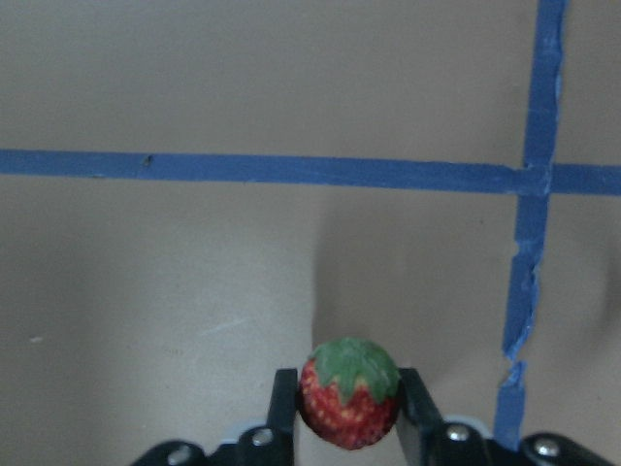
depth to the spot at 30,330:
7.3 inches
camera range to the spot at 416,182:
6.1 inches
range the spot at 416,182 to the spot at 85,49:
5.2 inches
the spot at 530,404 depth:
6.2 inches
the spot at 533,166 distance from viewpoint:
5.9 inches
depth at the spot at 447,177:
6.1 inches
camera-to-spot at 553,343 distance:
6.1 inches
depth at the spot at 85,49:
6.7 inches
